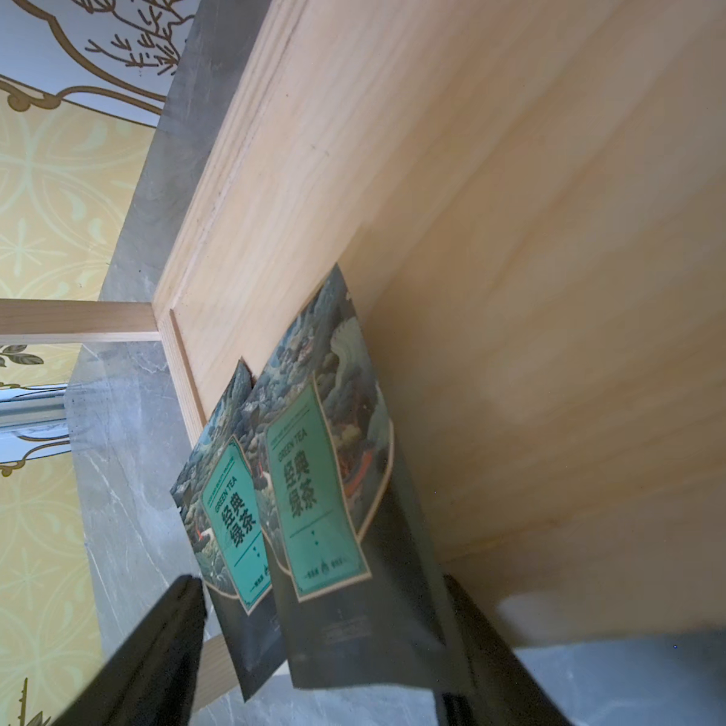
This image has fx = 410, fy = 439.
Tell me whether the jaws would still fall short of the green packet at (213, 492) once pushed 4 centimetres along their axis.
yes

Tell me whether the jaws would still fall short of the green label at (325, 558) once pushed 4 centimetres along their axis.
no

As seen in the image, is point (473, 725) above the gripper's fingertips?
no

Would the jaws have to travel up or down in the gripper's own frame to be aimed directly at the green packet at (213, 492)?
down

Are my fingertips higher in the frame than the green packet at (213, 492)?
no

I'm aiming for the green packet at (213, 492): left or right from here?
left

